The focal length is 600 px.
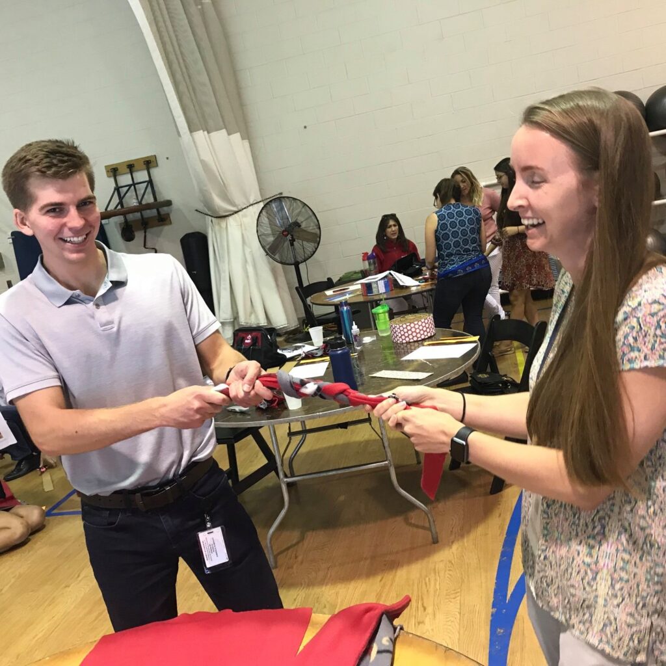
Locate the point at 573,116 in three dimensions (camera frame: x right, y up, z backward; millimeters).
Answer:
(429, 385, -1063)

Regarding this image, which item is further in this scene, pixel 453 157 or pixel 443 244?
pixel 453 157

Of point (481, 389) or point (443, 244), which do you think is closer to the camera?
point (481, 389)

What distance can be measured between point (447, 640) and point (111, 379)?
1.61 m

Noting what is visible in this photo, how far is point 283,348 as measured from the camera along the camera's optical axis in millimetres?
3732

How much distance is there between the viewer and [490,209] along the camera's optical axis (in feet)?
20.0

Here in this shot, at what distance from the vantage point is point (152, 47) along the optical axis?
5.96 m

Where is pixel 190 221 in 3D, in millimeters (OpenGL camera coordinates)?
(-1776, 1387, -7434)

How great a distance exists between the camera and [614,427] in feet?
3.30

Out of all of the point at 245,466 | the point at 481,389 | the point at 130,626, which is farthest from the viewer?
the point at 245,466

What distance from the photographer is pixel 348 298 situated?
15.8 ft

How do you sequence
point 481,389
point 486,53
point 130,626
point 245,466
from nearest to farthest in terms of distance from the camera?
point 130,626, point 481,389, point 245,466, point 486,53

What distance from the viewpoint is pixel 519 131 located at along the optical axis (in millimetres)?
1164

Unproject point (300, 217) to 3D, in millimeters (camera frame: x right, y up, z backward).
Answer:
(-350, 1254, -6492)

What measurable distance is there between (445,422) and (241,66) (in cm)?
674

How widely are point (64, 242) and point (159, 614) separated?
3.48 ft

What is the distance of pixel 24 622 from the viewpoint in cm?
306

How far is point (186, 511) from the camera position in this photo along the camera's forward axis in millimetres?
1682

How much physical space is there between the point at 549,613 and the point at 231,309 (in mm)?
5996

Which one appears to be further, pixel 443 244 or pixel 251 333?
pixel 443 244

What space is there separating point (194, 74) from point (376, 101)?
2049 millimetres

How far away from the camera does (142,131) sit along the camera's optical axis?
23.8ft

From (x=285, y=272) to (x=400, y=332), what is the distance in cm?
433
